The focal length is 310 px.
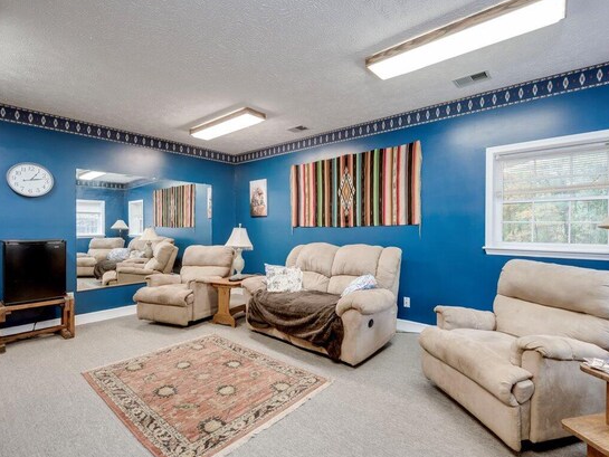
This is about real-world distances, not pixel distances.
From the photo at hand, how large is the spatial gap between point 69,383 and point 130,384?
1.63ft

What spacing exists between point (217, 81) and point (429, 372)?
3139mm

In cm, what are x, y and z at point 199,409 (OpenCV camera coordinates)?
(-73, 126, 219)

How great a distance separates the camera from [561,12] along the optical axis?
1.81m

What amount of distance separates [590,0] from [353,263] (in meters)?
2.86

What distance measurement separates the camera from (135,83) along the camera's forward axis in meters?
3.03

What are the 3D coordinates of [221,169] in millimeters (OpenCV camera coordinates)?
(-1540, -1115, 5914)

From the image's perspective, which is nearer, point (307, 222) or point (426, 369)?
point (426, 369)

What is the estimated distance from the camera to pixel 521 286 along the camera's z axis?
95.3 inches

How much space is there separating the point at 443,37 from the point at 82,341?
4549 mm

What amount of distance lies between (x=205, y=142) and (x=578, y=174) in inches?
192

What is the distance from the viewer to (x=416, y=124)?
3.73m

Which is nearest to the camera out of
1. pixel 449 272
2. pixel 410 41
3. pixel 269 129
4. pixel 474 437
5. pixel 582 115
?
pixel 474 437

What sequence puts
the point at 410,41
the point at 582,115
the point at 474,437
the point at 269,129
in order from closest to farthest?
the point at 474,437
the point at 410,41
the point at 582,115
the point at 269,129

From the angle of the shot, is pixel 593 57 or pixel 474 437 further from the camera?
pixel 593 57

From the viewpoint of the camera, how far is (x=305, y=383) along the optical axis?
2.51m

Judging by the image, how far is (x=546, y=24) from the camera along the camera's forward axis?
191 centimetres

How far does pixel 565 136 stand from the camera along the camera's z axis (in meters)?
2.75

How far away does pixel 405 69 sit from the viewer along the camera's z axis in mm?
2560

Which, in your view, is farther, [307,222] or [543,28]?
[307,222]

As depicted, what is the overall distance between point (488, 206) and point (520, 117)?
3.02 feet

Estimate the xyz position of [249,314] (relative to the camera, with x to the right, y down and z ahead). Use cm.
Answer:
(-63, 101, 366)

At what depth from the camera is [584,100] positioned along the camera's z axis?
2.68 metres
